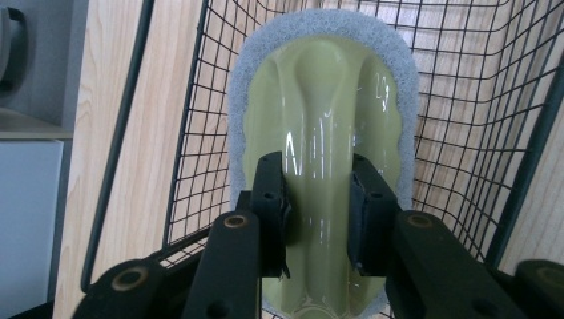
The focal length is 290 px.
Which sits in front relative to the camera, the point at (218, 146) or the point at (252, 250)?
the point at (252, 250)
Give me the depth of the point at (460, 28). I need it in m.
0.167 meters
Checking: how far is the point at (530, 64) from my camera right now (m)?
0.156 meters
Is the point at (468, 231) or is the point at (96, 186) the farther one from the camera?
the point at (96, 186)
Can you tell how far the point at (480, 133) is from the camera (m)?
0.166 meters
